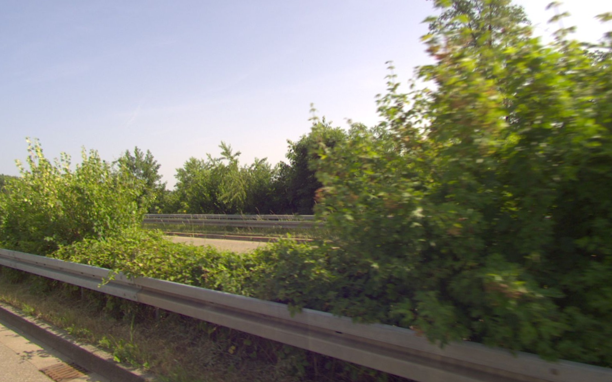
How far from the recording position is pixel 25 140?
19.4 ft

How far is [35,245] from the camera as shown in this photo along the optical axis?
20.1 feet

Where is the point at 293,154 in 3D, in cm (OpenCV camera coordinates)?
(-72, -205, 2355)

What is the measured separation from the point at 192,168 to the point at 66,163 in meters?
28.5

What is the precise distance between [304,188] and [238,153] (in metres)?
6.07

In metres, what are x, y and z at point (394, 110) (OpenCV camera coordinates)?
(0.75, -0.66, 3.56)

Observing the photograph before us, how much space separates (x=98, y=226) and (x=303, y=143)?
14661 mm

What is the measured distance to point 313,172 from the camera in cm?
1919

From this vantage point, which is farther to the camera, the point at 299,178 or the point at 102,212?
the point at 299,178

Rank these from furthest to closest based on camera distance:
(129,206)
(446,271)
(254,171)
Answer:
(254,171), (446,271), (129,206)

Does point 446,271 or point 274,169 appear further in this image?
point 274,169

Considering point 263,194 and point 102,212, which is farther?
point 263,194

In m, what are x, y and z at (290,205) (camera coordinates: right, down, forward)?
(-0.90, 0.78, 22.95)

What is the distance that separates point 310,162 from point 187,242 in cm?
1393

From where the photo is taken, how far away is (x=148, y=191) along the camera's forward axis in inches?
278

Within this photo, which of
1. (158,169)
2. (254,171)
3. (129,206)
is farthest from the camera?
(158,169)

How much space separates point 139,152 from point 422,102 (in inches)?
1383

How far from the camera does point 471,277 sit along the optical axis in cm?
215

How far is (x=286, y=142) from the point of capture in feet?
75.5

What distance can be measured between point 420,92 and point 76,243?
5.36m

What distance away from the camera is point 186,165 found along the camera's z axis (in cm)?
3367

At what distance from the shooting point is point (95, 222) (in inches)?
246

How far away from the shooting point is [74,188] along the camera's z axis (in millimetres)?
5994
